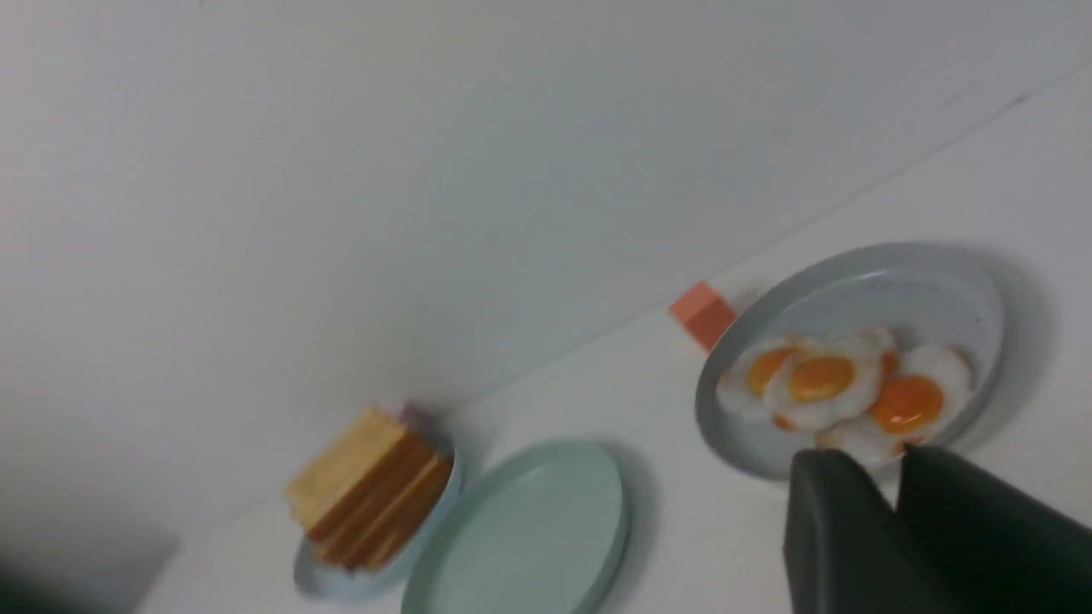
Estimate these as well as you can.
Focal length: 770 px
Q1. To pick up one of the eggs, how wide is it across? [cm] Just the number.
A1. 7.9

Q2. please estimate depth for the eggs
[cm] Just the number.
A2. 44.7

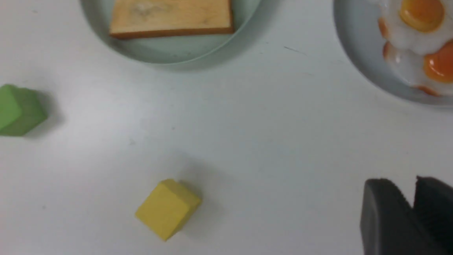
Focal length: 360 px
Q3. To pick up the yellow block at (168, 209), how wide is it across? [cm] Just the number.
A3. 4.7

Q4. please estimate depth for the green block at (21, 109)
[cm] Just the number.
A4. 32.5

